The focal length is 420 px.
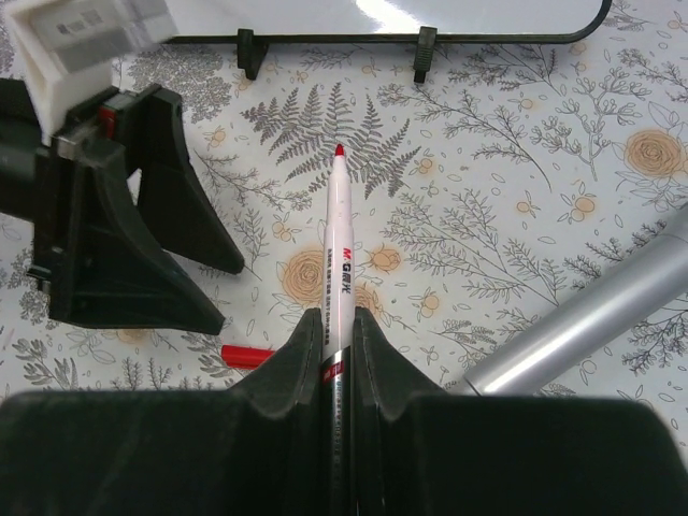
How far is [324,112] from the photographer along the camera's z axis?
354 millimetres

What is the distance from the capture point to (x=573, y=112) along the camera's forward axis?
32.1 centimetres

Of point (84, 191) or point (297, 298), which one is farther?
point (297, 298)

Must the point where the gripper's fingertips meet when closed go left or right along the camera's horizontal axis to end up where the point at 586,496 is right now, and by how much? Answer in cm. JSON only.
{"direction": "right", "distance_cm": 1.8}

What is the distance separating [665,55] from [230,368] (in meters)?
0.406

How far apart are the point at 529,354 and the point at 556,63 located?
9.43 inches

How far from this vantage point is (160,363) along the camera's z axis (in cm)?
30.6

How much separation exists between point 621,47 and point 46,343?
509 mm

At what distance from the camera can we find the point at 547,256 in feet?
0.952

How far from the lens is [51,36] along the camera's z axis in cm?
16.0

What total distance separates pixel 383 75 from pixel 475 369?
249 mm

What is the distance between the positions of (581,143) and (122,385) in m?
0.383

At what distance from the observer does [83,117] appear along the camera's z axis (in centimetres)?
19.0

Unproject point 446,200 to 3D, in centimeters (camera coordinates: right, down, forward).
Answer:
(7.6, -4.6, 31.4)

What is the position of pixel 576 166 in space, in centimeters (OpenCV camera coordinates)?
(17.0, -7.1, 30.7)

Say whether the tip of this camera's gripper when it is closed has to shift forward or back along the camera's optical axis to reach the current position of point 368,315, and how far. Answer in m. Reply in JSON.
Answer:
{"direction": "back", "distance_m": 0.022}

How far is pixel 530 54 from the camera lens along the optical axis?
1.125 ft

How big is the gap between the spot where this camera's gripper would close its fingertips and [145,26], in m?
0.138

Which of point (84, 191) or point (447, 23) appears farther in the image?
point (447, 23)

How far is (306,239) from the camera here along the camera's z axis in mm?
320

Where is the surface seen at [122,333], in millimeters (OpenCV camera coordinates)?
(-169, 54, 318)

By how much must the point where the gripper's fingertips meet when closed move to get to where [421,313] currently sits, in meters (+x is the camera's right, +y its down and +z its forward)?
(0.055, 0.016, 0.141)

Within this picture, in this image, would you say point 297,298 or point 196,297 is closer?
point 196,297

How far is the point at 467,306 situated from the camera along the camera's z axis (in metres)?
0.288

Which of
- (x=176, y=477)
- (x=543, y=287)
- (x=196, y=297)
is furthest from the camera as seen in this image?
(x=543, y=287)

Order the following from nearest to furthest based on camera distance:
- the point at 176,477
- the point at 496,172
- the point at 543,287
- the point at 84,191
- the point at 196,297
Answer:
the point at 176,477, the point at 84,191, the point at 196,297, the point at 543,287, the point at 496,172

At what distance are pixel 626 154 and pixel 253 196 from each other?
282mm
